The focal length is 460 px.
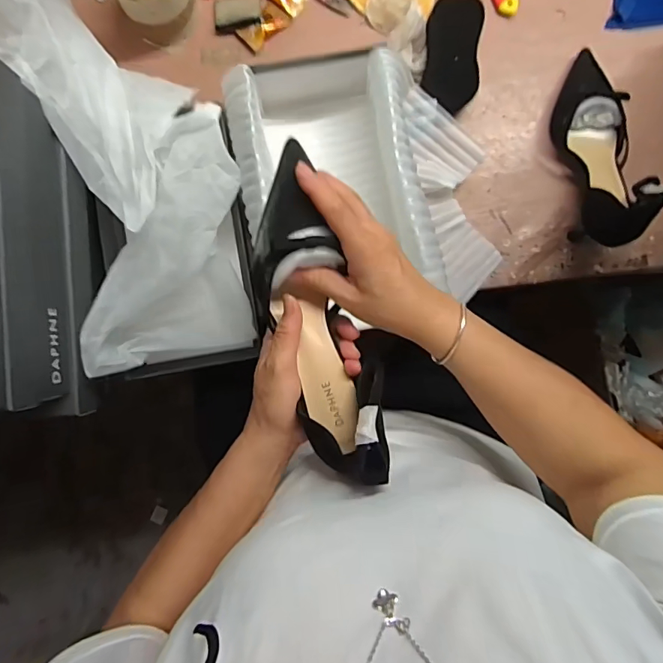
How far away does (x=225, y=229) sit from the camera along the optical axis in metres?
0.537

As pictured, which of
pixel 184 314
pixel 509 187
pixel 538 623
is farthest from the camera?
pixel 509 187

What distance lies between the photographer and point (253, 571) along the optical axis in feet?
0.959

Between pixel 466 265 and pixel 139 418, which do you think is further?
pixel 139 418

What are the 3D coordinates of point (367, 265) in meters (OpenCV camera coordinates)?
(0.027, -0.051, 0.350)

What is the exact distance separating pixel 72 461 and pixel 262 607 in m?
1.090

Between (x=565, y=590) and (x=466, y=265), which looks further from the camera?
(x=466, y=265)

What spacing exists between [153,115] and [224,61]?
15.5 centimetres

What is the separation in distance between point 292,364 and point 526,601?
21.2 centimetres

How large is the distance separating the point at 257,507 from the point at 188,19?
55.4 centimetres

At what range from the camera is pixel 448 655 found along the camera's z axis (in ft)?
0.724

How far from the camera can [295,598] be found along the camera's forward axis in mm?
264

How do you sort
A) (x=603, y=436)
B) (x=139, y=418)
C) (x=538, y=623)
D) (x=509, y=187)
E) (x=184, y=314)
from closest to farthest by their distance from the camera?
(x=538, y=623)
(x=603, y=436)
(x=184, y=314)
(x=509, y=187)
(x=139, y=418)

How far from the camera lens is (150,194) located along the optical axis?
1.491ft

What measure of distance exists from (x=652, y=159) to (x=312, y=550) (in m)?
0.616

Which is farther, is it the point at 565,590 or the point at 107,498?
the point at 107,498

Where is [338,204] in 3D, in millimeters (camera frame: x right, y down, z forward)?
(5, -97, 348)

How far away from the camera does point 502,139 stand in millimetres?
580

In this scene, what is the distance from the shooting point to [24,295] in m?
0.399

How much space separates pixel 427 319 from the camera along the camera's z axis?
0.368 metres

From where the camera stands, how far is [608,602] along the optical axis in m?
0.233

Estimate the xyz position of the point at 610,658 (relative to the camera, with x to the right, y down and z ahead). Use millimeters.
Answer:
(118, 139, 210)

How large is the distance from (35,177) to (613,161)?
621 millimetres
